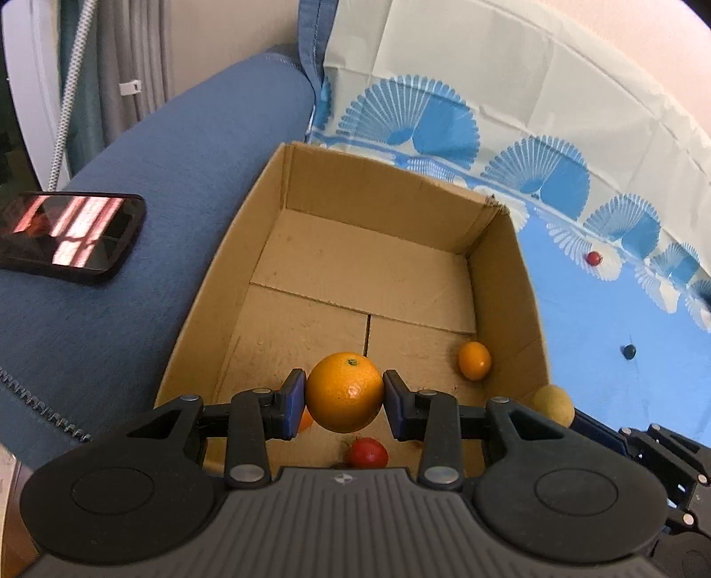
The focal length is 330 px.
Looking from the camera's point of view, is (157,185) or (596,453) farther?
(157,185)

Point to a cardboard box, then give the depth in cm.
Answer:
(502,267), 35.0 cm

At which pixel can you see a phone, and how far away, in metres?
[67, 234], 0.169 metres

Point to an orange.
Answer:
(345, 391)

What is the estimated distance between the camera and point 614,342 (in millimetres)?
447

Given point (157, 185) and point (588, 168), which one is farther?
point (588, 168)

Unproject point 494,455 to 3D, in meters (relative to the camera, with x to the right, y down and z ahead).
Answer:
(0.039, 0.042, 0.074)

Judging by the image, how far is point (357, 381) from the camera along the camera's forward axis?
0.128 m

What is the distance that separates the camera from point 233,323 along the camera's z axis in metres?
0.308

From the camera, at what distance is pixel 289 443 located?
265 millimetres

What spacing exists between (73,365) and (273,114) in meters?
0.381

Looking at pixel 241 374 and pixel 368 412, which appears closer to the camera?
pixel 368 412

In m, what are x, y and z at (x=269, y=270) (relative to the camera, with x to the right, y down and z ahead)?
(-0.086, -0.030, 0.362)

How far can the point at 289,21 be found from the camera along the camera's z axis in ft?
1.885

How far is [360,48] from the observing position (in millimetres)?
463

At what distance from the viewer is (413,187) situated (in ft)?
1.234

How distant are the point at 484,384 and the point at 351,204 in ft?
0.877

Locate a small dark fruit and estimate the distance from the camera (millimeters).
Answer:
(628, 352), 429 millimeters

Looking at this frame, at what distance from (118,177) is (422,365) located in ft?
1.153

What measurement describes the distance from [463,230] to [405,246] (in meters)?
0.080

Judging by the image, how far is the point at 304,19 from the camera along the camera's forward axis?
0.430m

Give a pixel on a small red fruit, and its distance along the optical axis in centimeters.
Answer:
[593,258], 54.4 centimeters
